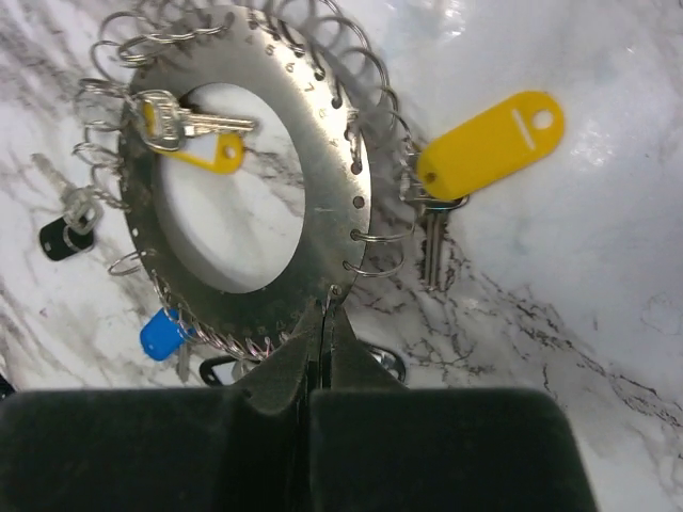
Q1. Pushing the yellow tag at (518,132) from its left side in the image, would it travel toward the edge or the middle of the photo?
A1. the edge

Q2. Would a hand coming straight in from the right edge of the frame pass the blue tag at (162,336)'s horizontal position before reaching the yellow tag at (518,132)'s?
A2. no

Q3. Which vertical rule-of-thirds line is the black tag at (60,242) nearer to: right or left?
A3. left

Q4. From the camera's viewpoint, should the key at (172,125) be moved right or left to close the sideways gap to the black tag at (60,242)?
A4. left

